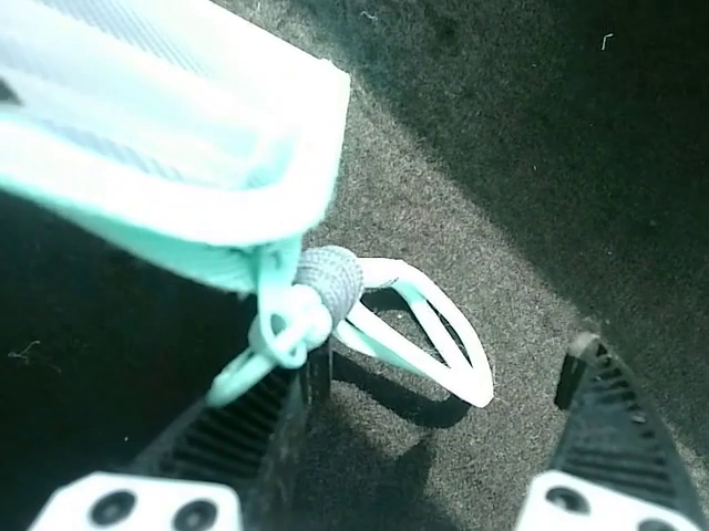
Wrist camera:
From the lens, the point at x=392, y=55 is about 18.2 centimeters away.
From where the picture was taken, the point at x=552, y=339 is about 20.0 centimeters away.
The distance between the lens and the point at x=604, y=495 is 7.3 centimeters.
